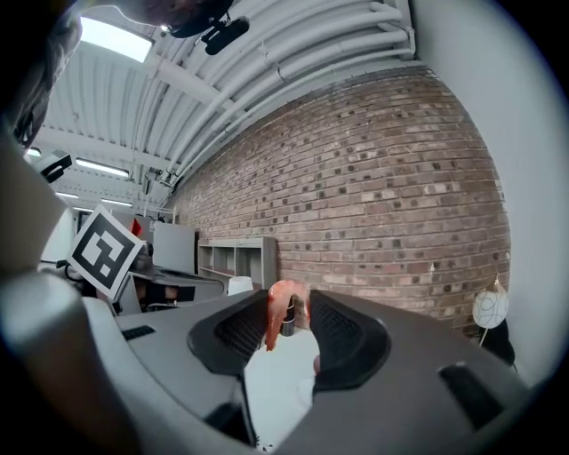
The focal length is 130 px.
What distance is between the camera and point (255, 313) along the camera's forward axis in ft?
0.287

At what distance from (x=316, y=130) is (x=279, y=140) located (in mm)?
311

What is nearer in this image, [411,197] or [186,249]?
[411,197]

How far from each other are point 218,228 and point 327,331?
1.411 m

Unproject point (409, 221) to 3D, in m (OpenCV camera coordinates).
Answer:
(0.548, -0.020, 0.491)

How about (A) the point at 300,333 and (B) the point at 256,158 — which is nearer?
(A) the point at 300,333

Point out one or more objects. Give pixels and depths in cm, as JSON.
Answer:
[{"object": "pink shrimp", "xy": [276, 314], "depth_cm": 10.6}]

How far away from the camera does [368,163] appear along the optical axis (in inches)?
23.93

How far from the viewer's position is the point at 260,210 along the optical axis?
97.7 cm

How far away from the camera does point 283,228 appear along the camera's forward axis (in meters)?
0.852

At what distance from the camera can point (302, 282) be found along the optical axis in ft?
2.442

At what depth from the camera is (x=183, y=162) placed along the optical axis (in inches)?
62.80

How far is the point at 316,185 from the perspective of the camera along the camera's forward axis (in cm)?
75.5

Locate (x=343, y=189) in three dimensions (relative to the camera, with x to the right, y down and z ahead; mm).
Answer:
(291, -193, 672)

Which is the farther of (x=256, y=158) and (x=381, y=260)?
(x=256, y=158)

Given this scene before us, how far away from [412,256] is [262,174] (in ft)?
3.523

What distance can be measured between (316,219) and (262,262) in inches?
15.03

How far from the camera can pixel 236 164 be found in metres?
1.223
